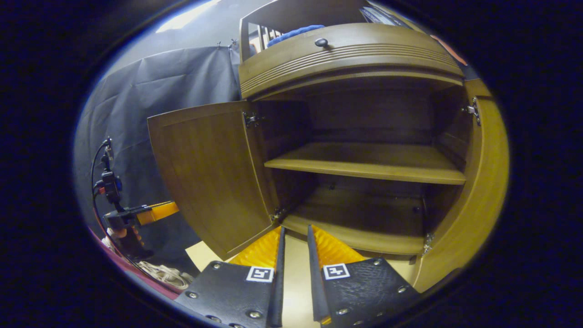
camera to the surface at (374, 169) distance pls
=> 24.4 centimetres
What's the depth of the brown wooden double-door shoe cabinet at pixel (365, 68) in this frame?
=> 16.6 centimetres
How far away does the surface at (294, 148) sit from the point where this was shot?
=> 52.2 centimetres
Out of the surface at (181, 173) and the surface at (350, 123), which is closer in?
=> the surface at (181, 173)
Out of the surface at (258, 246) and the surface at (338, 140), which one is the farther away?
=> the surface at (338, 140)
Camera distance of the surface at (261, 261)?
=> 8.1 centimetres
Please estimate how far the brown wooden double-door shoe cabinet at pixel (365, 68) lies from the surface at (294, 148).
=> 38.9 centimetres
